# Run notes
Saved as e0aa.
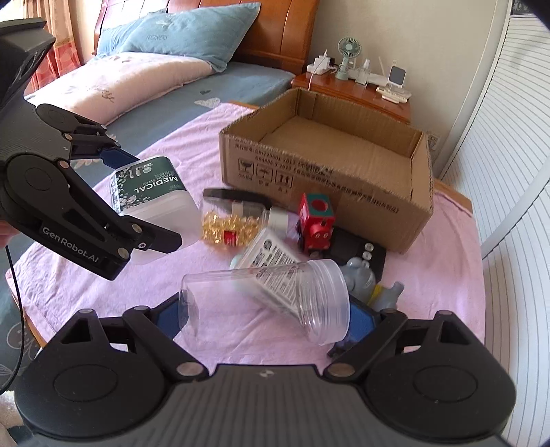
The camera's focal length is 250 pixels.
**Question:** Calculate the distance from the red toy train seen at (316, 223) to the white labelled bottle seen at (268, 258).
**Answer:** 0.064 metres

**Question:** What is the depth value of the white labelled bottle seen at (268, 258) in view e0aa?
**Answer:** 0.218 metres

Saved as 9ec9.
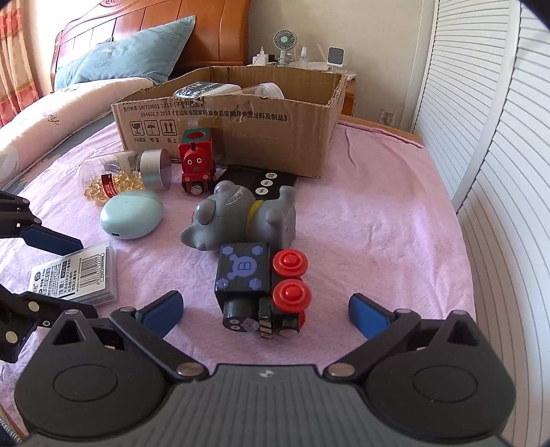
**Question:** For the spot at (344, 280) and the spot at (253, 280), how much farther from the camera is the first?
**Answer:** 0.032 metres

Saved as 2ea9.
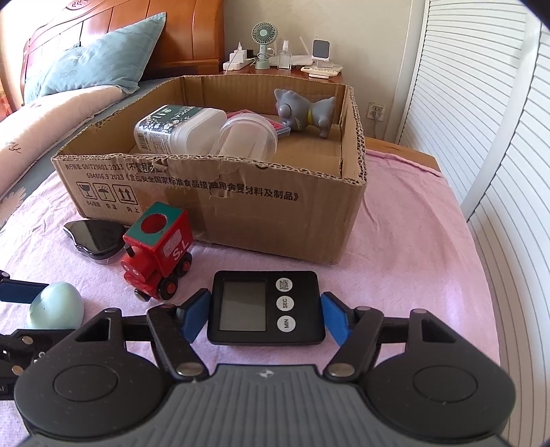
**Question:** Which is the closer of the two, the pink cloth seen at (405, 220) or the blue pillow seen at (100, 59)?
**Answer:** the pink cloth

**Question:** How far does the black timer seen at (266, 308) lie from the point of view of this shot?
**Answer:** 0.135 metres

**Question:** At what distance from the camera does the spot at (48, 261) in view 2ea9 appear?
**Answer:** 0.182 metres

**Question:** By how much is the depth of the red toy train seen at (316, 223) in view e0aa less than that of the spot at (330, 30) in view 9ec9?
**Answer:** 0.642 metres

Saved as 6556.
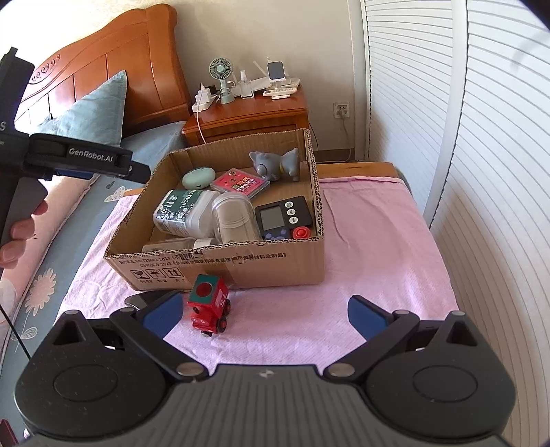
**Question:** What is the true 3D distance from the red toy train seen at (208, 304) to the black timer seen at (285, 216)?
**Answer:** 0.150 metres

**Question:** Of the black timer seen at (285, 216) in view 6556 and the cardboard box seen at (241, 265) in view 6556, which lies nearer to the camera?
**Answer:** the cardboard box

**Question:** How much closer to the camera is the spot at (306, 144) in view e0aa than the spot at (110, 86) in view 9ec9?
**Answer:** 0.276 metres

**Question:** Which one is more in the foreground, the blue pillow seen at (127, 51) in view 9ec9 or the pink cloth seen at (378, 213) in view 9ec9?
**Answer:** the pink cloth

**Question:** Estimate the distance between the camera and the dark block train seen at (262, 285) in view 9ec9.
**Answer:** 0.130 metres

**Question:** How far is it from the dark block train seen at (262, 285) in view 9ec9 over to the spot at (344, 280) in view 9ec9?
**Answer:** 0.065 metres

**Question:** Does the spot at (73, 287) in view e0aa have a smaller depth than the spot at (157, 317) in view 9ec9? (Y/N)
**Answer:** N

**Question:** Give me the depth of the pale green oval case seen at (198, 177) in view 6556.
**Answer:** 0.415 metres

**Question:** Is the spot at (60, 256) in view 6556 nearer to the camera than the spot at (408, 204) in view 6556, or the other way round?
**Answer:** the spot at (408, 204) in view 6556

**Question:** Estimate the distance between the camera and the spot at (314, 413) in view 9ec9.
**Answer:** 0.040 metres

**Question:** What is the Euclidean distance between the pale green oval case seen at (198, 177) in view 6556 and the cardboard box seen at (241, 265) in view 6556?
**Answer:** 0.224 metres

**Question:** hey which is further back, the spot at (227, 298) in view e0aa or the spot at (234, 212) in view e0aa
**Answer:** the spot at (234, 212) in view e0aa

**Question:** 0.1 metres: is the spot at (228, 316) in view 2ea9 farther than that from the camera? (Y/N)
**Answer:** Y

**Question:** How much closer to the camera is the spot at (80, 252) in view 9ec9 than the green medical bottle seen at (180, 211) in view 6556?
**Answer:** 0.152 metres

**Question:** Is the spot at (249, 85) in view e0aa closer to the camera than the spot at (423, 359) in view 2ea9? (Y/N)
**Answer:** N

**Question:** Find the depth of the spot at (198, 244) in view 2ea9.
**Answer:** 0.198 metres

